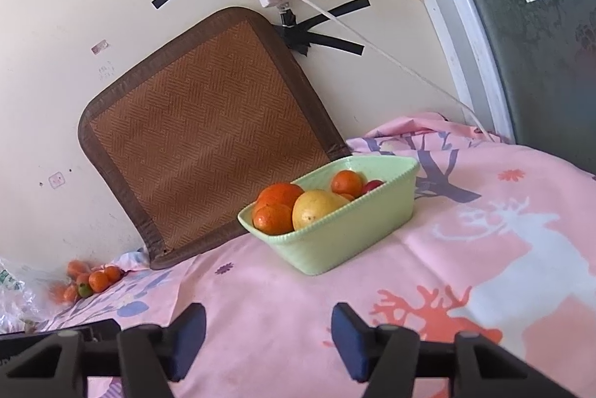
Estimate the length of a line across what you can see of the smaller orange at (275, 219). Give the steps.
Real span ≈ 3.8 cm
Edge pixels: (252, 221), (291, 218)
Span in the image = sqrt((291 - 252)^2 + (221 - 218)^2) = 39 px
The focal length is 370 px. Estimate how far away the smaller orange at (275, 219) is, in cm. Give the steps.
Distance from the camera = focal length * real span / span in the image = 370 * 3.8 / 39 = 36.1 cm
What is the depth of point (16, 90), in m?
0.56
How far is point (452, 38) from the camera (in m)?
0.51
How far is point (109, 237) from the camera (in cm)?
66.6
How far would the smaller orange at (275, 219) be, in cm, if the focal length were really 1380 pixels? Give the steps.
Distance from the camera = focal length * real span / span in the image = 1380 * 3.8 / 39 = 134.5 cm
